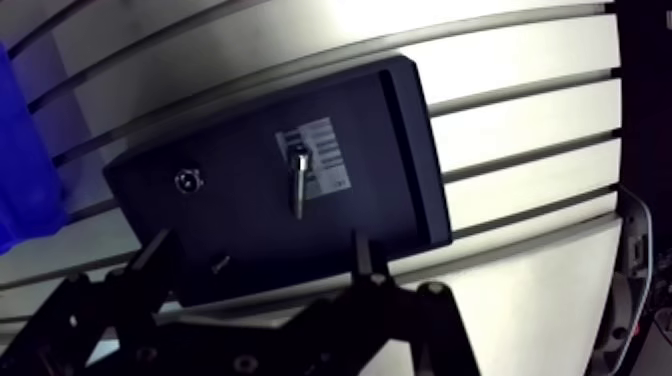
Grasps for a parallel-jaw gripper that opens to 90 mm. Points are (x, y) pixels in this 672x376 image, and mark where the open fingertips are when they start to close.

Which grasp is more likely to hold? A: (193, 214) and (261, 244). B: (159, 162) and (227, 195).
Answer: B

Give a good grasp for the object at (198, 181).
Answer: [[172, 156], [217, 195]]

